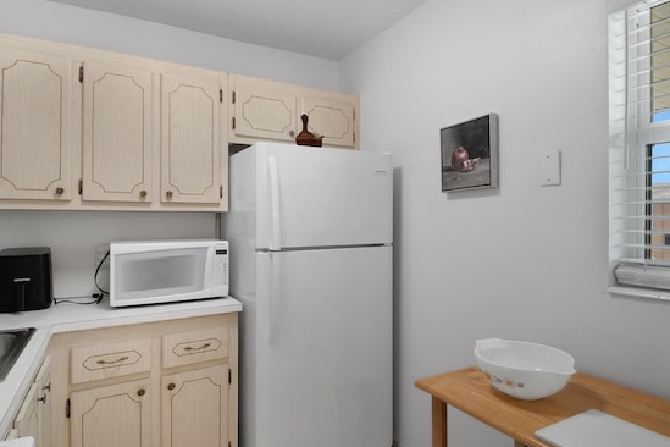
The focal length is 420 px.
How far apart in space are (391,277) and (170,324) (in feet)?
3.71

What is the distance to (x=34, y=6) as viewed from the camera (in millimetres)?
2233

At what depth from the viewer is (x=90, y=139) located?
205cm

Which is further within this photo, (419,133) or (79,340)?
(419,133)

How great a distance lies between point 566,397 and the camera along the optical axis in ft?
3.96

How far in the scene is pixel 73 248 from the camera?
7.58 ft

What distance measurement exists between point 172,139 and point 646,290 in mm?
2137

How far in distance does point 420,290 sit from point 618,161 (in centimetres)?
115

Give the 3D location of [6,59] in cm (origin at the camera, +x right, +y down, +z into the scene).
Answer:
(-143, -72, 191)

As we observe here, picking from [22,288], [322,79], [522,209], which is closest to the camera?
[522,209]

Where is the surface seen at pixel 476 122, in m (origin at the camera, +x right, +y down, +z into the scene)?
(0.63, -0.45, 1.85)

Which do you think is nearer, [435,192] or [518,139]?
[518,139]

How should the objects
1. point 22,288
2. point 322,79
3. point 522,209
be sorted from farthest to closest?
point 322,79 → point 22,288 → point 522,209

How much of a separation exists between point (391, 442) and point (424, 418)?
0.26 meters

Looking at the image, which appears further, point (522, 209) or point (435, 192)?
point (435, 192)

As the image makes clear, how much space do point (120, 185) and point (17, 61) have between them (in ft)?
2.16

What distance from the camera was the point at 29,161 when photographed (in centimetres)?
196

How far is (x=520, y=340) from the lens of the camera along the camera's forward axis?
169 centimetres

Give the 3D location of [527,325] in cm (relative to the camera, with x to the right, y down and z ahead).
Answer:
(77, 41, 165)

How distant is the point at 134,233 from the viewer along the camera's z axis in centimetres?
245

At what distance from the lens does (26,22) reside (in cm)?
222

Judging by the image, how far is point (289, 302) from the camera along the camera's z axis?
2040 mm

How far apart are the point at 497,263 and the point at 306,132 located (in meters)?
1.18
